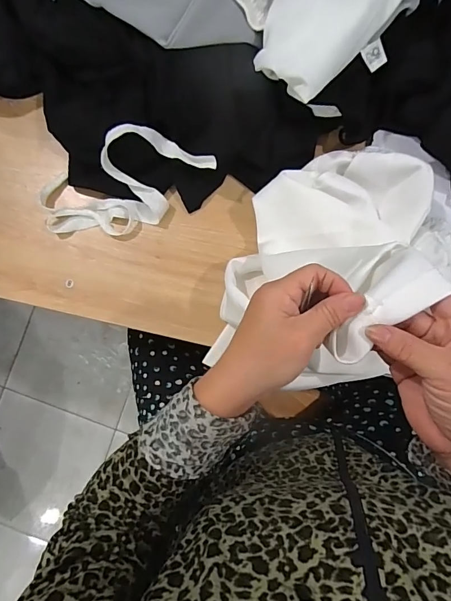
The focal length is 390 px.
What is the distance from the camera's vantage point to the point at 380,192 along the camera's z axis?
1.500ft

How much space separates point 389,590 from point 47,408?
120.4cm

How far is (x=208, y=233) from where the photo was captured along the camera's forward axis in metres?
0.51

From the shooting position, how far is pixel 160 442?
299 mm

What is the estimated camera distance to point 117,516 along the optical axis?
30.0 cm

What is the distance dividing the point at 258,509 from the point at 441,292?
205 millimetres

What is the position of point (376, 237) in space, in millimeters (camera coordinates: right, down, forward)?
(161, -68, 417)

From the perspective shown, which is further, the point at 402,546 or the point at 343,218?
the point at 343,218

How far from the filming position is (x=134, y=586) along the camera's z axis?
0.26m

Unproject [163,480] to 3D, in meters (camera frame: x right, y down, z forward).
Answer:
(-0.049, 0.141, 0.301)

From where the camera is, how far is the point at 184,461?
296mm

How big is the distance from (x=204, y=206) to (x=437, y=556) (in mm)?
422

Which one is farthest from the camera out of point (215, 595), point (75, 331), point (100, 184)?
point (75, 331)

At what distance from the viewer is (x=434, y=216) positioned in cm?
47.6

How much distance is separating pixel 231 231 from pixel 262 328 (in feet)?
0.86

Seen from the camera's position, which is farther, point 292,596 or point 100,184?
point 100,184

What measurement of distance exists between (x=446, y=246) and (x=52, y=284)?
1.610 feet

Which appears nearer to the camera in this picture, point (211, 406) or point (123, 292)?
point (211, 406)

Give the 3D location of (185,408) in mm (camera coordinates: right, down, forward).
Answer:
(-30, 81, 288)

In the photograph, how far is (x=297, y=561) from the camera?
0.768 feet

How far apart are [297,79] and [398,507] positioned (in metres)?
0.38

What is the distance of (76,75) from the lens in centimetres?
49.5

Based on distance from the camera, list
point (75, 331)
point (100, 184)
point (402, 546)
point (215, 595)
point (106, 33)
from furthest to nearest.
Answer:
point (75, 331)
point (100, 184)
point (106, 33)
point (402, 546)
point (215, 595)
